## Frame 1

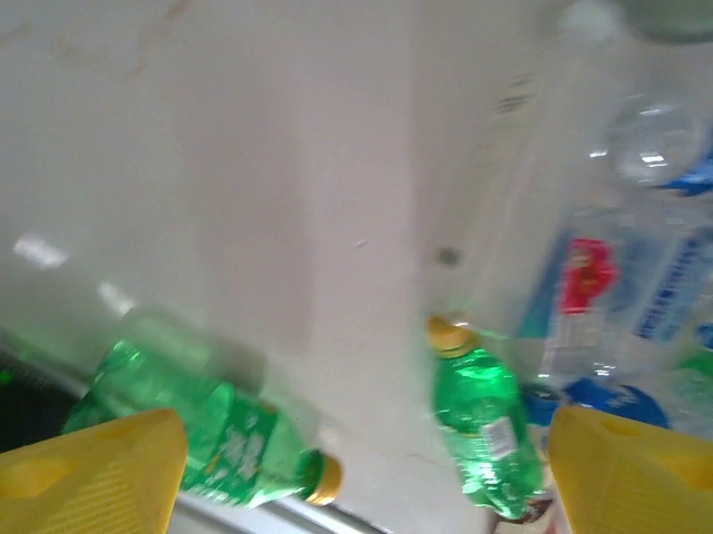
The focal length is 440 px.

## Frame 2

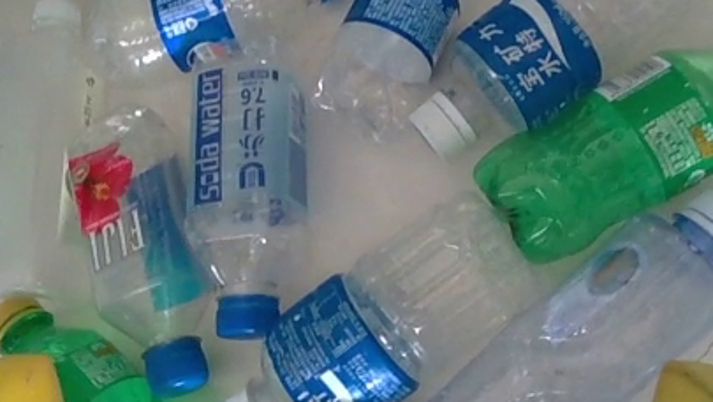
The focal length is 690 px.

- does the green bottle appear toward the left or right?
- Right.
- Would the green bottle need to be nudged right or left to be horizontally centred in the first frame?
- Right.
